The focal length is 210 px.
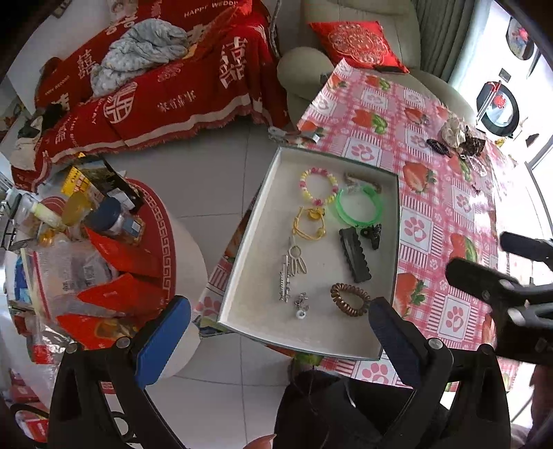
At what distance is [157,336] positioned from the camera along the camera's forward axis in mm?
73

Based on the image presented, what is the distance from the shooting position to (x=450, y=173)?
35.7 centimetres

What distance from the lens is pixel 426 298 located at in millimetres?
269

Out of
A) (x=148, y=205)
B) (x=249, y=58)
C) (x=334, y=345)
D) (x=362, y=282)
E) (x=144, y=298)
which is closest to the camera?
(x=334, y=345)

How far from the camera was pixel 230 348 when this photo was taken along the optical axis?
75.0 cm

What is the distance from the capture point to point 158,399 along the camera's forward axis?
65.7cm

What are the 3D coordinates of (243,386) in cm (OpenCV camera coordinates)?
(-14.0, 60.4, 69.2)

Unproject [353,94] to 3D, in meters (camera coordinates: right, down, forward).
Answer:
(0.203, -0.384, 0.457)

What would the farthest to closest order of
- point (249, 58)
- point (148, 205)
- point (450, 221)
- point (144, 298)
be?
1. point (249, 58)
2. point (148, 205)
3. point (144, 298)
4. point (450, 221)

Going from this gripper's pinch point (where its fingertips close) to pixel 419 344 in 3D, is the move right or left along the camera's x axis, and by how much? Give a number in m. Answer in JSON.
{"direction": "right", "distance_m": 0.057}

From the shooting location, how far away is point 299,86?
64.6 centimetres

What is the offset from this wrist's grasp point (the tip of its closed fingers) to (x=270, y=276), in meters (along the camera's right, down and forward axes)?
(-0.011, 0.021, 0.159)

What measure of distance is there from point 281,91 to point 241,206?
1.906ft

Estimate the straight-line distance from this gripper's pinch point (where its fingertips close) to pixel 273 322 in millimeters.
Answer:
157

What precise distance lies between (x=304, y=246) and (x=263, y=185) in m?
0.11

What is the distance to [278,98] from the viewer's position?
0.86 meters

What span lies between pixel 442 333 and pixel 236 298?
33.5 cm

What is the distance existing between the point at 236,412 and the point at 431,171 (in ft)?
3.44

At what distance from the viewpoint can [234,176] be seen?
1.02 meters

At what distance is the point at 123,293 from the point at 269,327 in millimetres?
298

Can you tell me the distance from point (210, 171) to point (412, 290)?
3.399ft

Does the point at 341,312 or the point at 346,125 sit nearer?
the point at 341,312

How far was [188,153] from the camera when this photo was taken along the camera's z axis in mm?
1088

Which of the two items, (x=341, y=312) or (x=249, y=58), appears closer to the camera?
(x=341, y=312)

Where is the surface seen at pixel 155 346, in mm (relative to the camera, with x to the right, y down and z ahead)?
(-52, 46, 70)

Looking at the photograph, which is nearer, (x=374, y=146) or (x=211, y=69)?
(x=374, y=146)

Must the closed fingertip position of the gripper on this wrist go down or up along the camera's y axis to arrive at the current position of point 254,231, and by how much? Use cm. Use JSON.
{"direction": "up", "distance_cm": 4.1}
